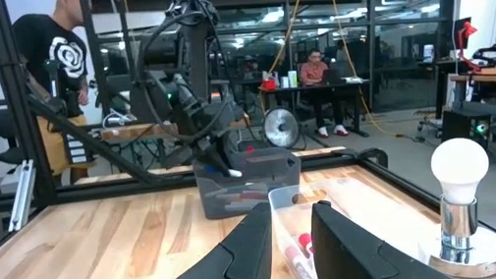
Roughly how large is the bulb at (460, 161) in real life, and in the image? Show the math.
Actual size ≈ 7.5 cm
Edge pixels: (460, 139), (460, 203)
Size in the image = 203 − 139 = 64 px
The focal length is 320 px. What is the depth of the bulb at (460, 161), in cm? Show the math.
Depth = focal length × actual size ÷ size in the image = 320 × 7.5 ÷ 64 = 37.5 cm
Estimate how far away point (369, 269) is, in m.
0.064
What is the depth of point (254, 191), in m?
0.572
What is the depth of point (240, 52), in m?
3.898
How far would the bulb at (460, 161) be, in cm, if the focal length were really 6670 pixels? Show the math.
Depth = focal length × actual size ÷ size in the image = 6670 × 7.5 ÷ 64 = 781.6 cm
